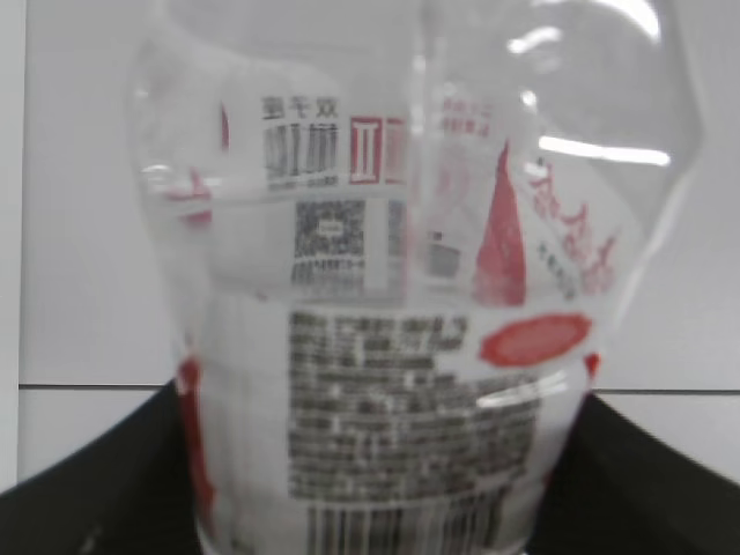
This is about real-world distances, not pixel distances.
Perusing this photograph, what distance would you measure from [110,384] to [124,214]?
0.101m

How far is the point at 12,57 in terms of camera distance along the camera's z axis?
1.050 feet

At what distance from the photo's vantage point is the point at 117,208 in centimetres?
32.9

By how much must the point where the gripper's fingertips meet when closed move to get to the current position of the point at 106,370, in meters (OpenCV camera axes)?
(-0.155, 0.042, 0.214)

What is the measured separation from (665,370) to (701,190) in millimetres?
107

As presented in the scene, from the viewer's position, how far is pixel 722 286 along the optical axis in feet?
1.101

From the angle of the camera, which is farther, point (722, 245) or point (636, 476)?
point (722, 245)

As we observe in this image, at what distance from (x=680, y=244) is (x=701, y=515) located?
1.013ft

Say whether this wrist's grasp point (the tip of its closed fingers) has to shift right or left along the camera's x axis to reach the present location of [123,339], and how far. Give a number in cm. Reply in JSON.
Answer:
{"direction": "left", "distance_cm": 14.5}

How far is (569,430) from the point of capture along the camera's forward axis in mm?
84

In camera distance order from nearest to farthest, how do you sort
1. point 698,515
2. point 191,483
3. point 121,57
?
point 698,515, point 191,483, point 121,57

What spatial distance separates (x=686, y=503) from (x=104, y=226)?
32.9 cm

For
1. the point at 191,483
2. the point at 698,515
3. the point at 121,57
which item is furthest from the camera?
the point at 121,57

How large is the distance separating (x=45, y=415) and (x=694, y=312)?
1.261ft

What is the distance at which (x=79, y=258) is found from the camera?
0.329 metres

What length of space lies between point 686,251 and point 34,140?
378 millimetres

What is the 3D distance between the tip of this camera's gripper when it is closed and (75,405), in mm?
284

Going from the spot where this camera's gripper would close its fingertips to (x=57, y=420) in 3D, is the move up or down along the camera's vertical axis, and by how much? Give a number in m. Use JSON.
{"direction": "down", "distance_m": 0.071}

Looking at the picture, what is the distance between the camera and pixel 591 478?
7.6 centimetres

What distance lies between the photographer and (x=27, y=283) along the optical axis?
32.6cm

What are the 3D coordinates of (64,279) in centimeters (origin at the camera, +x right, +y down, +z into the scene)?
(-17.7, 1.3, 32.8)

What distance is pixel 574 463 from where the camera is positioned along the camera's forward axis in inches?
3.24

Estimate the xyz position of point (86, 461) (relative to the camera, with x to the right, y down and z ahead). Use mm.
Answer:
(-38, 27, 75)

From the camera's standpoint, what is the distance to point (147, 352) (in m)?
0.337

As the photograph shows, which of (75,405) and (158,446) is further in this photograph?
(75,405)

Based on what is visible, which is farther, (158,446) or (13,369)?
(13,369)

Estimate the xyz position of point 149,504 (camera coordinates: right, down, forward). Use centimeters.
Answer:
(-2.8, 3.1, 7.3)
